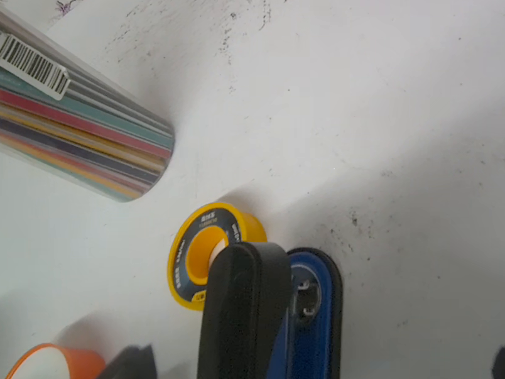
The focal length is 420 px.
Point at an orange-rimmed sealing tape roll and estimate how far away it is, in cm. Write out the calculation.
Position in the image: (219, 225)
Edge pixels: (170, 290), (243, 211)
Span in the image = √((243 − 170)² + (290 − 211)²) = 108 px
Actual span ≈ 5.6 cm
Distance from the camera = focal length × actual span / span in the image = 420 × 5.6 / 108 = 21.8 cm
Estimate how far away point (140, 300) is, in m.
0.261
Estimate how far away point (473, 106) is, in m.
0.211
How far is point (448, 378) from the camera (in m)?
0.166
